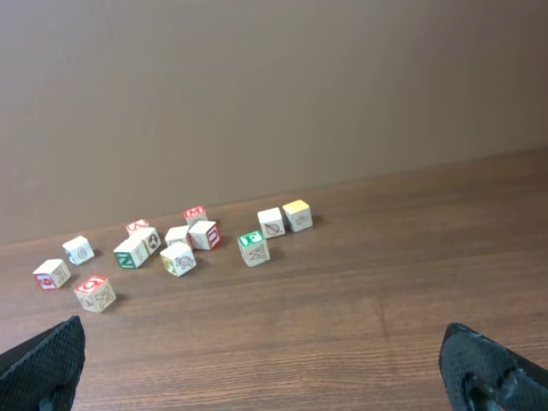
**Question:** If you widened the canvas to add room next to the bee-marked cube at (95, 291) on the side away from the red-faced cube at (203, 232), which edge would you extend, left or right?
**Answer:** left

**Question:** Consider two statements: the bee-marked cube at (95, 291) is to the right of the red-faced cube at (203, 232), and the bee-marked cube at (95, 291) is to the left of the red-faced cube at (203, 232). Which statement fails, the second claim or the first claim?
**Answer:** the first claim

